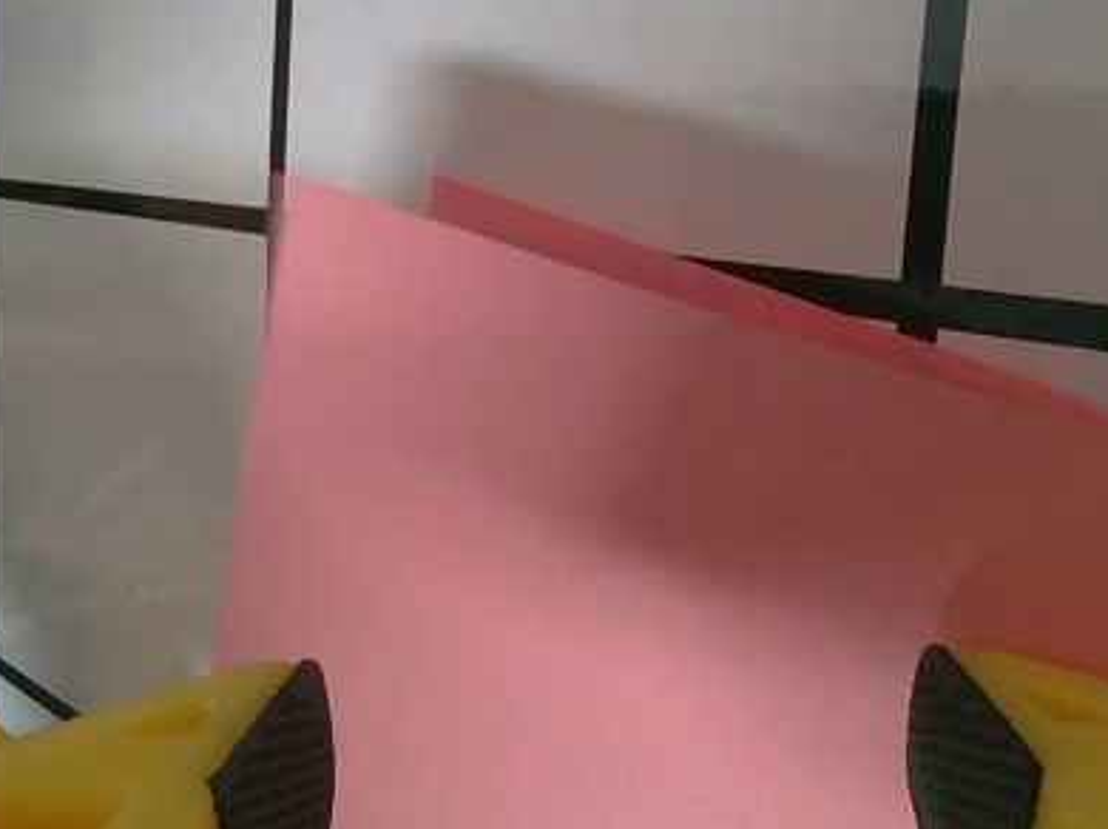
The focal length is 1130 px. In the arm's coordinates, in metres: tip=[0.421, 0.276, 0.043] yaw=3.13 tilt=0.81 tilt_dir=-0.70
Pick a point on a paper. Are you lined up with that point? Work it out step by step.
Paper: at (617, 552)
Going straight down, the gripper lands at: (773, 645)
Gap right in the picture: about -0.019 m
Gap up in the picture: about 0.008 m
Picture right, in the arm's axes = (cos(yaw), sin(yaw)) = (cos(3.13), sin(3.13)) = (-1.000, 0.012)
Picture up, in the arm's axes = (-sin(yaw), cos(yaw)) = (-0.012, -1.000)
Move = gap right * picture right + gap up * picture up = -0.019 * (-1.000, 0.012) + 0.008 * (-0.012, -1.000) = (0.019, -0.008) m
New position = tip + move = (0.421, 0.276) + (0.019, -0.008) = (0.440, 0.268) m
Length of the move = sqrt(0.019^2 + (-0.008)^2) = 0.021 m
Lined up (within 0.02 m)? 0.021 >= 0.02, so no
